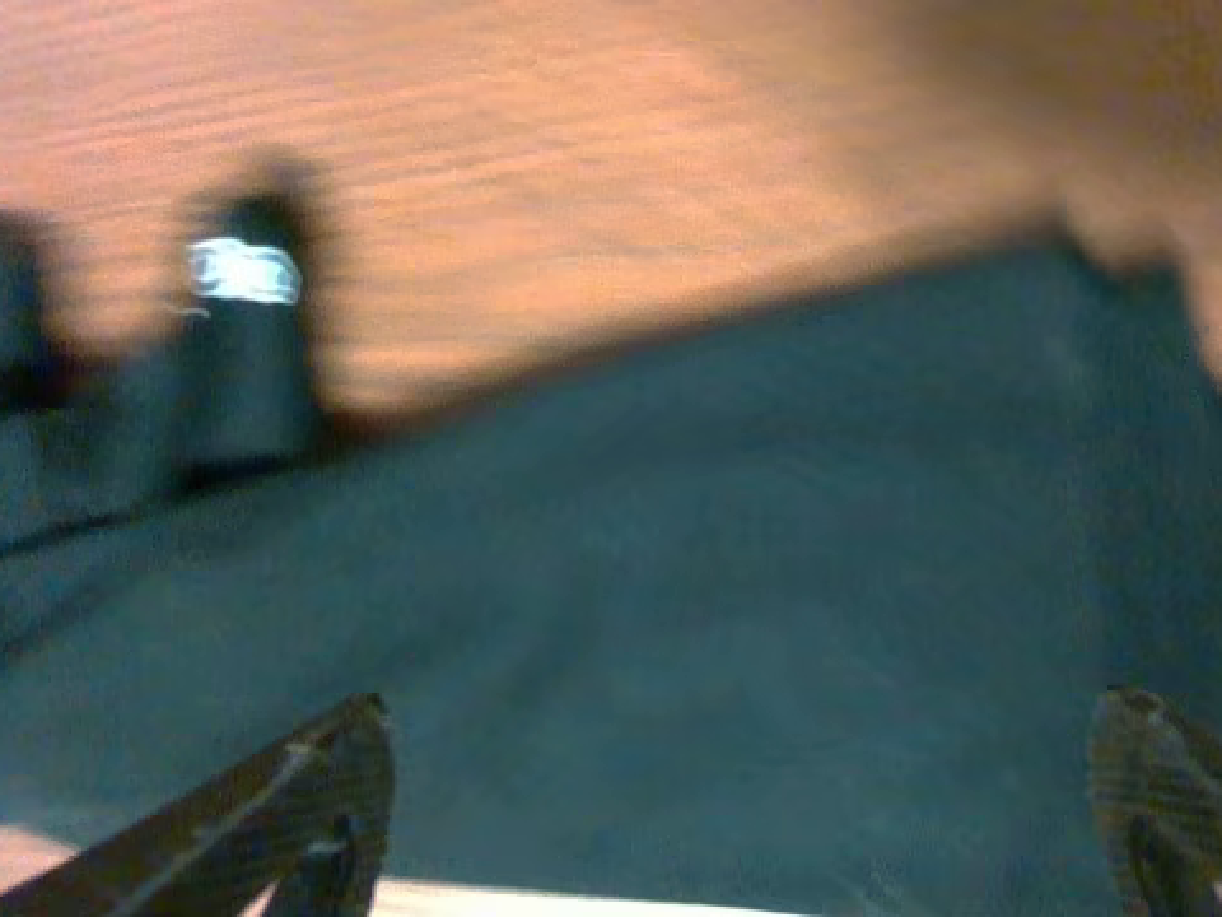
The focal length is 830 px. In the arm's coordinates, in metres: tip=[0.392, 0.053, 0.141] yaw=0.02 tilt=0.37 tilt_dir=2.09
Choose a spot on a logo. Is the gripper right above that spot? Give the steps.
Logo: pixel (245, 271)
Going straight down, the gripper lands at: (831, 521)
Offset right in the picture ≈ -0.194 m
Offset up in the picture ≈ 0.076 m
Picture right, in the arm's axes = (cos(yaw), sin(yaw)) = (cos(0.02), sin(0.02)) = (1.000, 0.020)
Picture up, in the arm's axes = (-sin(yaw), cos(yaw)) = (-0.020, 1.000)
Move = offset right * picture right + offset up * picture up = -0.194 * (1.000, 0.020) + 0.076 * (-0.020, 1.000) = (-0.196, 0.072) m
Target = tip + move = (0.392, 0.053) + (-0.196, 0.072) = (0.196, 0.125) m
Length of the move = sqrt((-0.196)^2 + 0.072^2) = 0.209 m
Lined up (within 0.02 m)? 0.209 >= 0.02, so no
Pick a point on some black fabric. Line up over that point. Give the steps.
Black fabric: pixel (744, 594)
Going straight down, the gripper lands at: (831, 521)
Offset right in the picture ≈ -0.025 m
Offset up in the picture ≈ -0.024 m
Picture right, in the arm's axes = (cos(yaw), sin(yaw)) = (cos(0.02), sin(0.02)) = (1.000, 0.020)
Picture up, in the arm's axes = (-sin(yaw), cos(yaw)) = (-0.020, 1.000)
Move = offset right * picture right + offset up * picture up = -0.025 * (1.000, 0.020) + (-0.024) * (-0.020, 1.000) = (-0.025, -0.025) m
Target = tip + move = (0.392, 0.053) + (-0.025, -0.025) = (0.367, 0.028) m
Length of the move = sqrt((-0.025)^2 + (-0.025)^2) = 0.035 m
Lined up already (within 0.02 m)? 0.035 >= 0.02, so no
